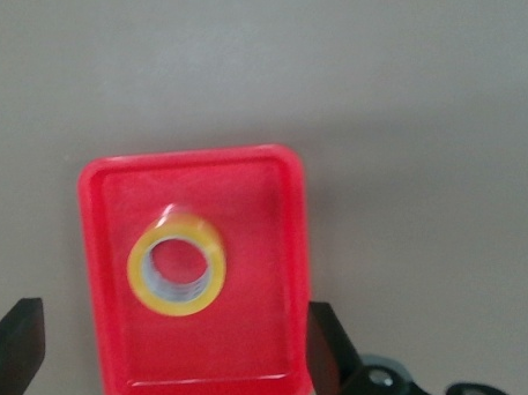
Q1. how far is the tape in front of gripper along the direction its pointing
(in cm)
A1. 34.9

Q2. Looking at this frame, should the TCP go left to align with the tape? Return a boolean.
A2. true

